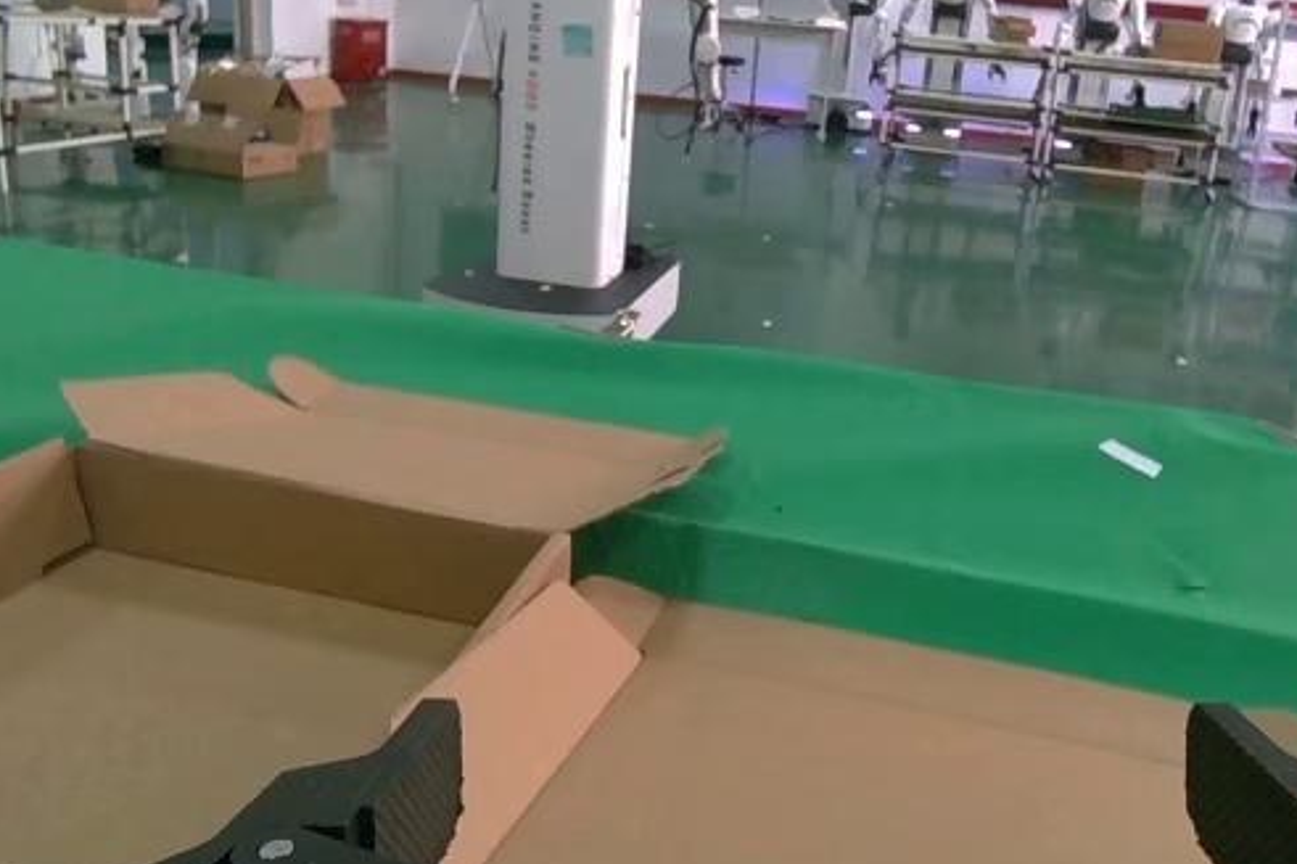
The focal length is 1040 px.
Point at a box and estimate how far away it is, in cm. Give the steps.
Position in the image: (1182, 40)
Edges: (1156, 38), (1222, 44)
Span in the image = √((1222 − 1156)² + (44 − 38)²) = 66 px
True span ≈ 34.1 cm
Depth = focal length × true span / span in the image = 1040 × 34.1 / 66 = 537.3 cm
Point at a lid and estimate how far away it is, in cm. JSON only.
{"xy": [508, 468], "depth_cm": 57.3}
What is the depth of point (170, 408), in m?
0.57
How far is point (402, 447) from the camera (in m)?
0.60
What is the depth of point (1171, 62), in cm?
553.5
